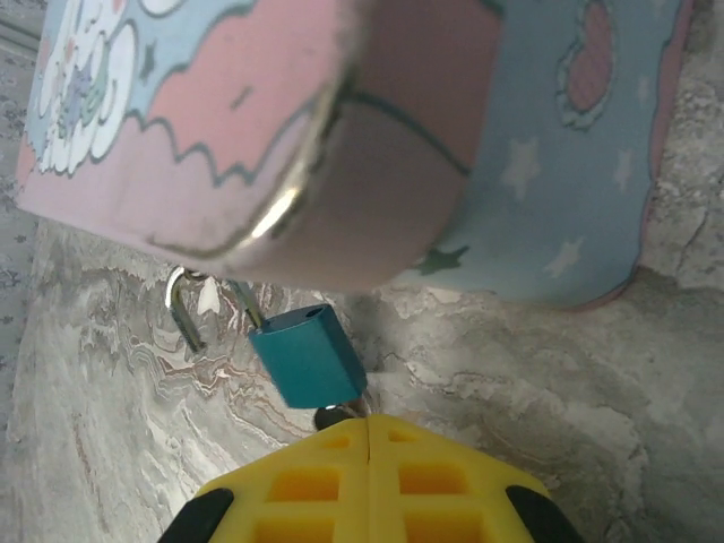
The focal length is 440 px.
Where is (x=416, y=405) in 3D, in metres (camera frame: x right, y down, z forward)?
(0.013, 0.033, 0.109)

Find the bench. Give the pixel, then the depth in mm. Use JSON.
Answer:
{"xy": [509, 385], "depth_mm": 93}

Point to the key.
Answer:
(334, 416)

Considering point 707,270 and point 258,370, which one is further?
point 258,370

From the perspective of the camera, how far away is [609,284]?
0.075m

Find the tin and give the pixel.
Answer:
[453, 147]

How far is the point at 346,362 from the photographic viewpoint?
109 mm

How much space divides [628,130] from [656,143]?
0.045 ft

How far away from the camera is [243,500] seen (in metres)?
0.062

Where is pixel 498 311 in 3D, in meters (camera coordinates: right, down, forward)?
(0.030, 0.009, 0.097)

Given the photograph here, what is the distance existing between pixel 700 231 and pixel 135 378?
268mm

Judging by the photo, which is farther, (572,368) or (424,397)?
(424,397)

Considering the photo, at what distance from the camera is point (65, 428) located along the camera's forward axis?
349 millimetres

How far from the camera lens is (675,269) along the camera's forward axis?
7.5 centimetres

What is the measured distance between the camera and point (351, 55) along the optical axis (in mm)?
30

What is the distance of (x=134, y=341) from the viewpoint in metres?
0.262

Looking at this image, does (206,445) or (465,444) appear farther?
(206,445)

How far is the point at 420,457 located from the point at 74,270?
0.427 metres

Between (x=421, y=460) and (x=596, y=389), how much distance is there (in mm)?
36

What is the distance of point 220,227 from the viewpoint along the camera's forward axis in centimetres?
3.7
